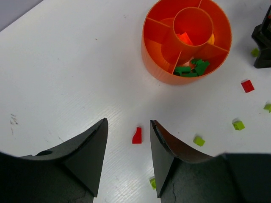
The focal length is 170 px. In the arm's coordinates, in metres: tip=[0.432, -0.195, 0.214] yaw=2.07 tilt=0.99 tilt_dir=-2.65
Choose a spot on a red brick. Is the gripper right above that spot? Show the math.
Red brick: at (137, 135)
Spot straight below the gripper: (131, 121)
Offset right in the image: about 0.012 m
Offset up in the image: about -0.028 m
Image right, in the arm's axes = (cos(yaw), sin(yaw)) = (cos(2.07), sin(2.07)) = (-0.479, 0.878)
Image up, in the arm's axes = (-sin(yaw), cos(yaw)) = (-0.878, -0.479)
Move = offset right * image right + offset up * image up = 0.012 * (-0.479, 0.878) + (-0.028) * (-0.878, -0.479) = (0.019, 0.024) m
Goal = tip + move = (0.432, -0.195) + (0.019, 0.024) = (0.451, -0.171) m
Distance to move = sqrt(0.019^2 + 0.024^2) = 0.031 m
Lined up (within 0.02 m)? 0.031 >= 0.02, so no
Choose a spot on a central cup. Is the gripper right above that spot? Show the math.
Central cup: at (193, 25)
Spot straight below the gripper: (131, 121)
Offset right in the image: about 0.105 m
Offset up in the image: about 0.167 m
Image right, in the arm's axes = (cos(yaw), sin(yaw)) = (cos(2.07), sin(2.07)) = (-0.479, 0.878)
Image up, in the arm's axes = (-sin(yaw), cos(yaw)) = (-0.878, -0.479)
Move = offset right * image right + offset up * image up = 0.105 * (-0.479, 0.878) + 0.167 * (-0.878, -0.479) = (-0.197, 0.012) m
Goal = tip + move = (0.432, -0.195) + (-0.197, 0.012) = (0.235, -0.183) m
Distance to move = sqrt((-0.197)^2 + 0.012^2) = 0.197 m
Lined up (within 0.02 m)? 0.197 >= 0.02, so no
